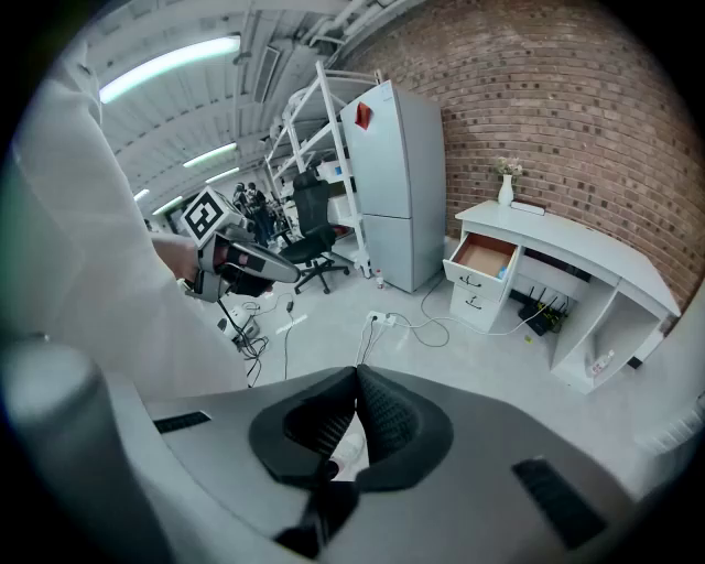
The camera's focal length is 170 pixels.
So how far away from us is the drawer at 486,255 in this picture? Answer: 83.9 cm
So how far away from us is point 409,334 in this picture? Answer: 118.1 cm
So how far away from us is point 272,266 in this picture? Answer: 22.8 cm
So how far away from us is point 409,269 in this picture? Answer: 135.3 cm
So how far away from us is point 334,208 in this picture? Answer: 175.6 cm
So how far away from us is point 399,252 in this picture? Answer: 135.4 cm
